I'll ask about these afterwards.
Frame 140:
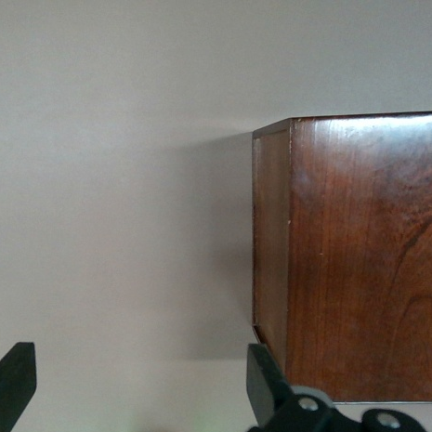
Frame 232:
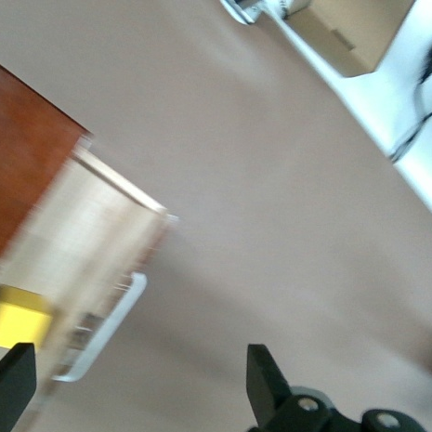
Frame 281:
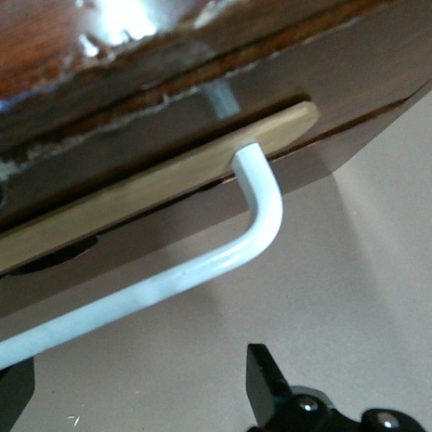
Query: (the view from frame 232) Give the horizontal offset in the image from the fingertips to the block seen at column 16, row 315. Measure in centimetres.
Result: left by 15.3
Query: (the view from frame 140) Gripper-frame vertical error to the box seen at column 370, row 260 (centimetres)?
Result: up by 0.3
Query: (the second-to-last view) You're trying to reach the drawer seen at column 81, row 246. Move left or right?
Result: left
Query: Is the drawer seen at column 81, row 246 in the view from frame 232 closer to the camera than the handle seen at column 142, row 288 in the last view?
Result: No.
